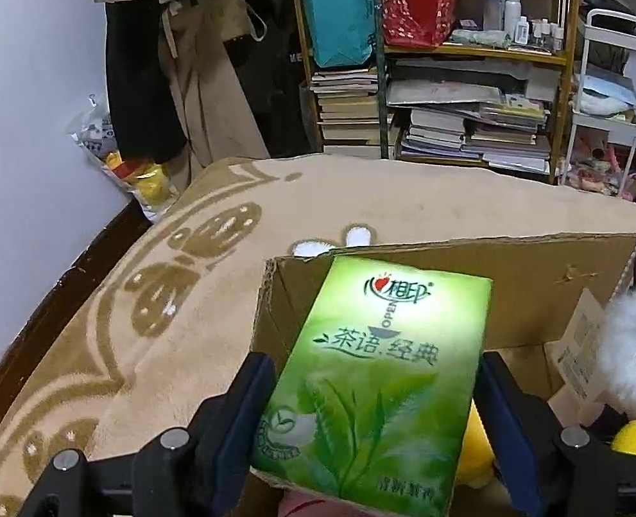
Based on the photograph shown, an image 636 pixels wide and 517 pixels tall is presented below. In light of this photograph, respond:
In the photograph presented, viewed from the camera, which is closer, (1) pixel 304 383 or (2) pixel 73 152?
(1) pixel 304 383

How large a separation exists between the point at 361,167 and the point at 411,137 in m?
0.63

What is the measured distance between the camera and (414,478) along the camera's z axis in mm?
78

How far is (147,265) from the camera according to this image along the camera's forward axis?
1.387ft

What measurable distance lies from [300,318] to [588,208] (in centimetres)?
34.0

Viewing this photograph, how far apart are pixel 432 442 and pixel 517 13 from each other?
1068 mm

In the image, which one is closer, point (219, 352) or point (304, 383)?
point (304, 383)

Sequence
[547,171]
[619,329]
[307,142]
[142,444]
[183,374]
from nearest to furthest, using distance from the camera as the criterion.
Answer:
[619,329], [142,444], [183,374], [547,171], [307,142]

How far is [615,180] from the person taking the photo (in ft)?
2.92

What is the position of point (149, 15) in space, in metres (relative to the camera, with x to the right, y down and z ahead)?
(-0.425, -0.573, 0.759)

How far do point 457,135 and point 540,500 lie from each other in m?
1.06

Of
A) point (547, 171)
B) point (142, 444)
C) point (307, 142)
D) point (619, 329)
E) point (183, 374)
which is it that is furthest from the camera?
point (307, 142)

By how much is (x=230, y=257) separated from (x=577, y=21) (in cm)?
89.4

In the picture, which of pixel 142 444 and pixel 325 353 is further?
pixel 142 444

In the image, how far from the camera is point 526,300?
0.700ft

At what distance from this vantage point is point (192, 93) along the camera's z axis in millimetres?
959

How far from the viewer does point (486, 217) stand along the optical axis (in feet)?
1.22

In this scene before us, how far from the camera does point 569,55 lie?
71.7 cm

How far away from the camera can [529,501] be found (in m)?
0.06

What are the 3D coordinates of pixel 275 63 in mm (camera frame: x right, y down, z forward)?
(-137, -553, 1037)

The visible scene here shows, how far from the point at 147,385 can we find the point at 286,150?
98.6 cm

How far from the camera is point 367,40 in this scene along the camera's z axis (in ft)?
2.78

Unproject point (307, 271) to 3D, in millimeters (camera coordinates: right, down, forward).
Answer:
(-6, 7, 205)
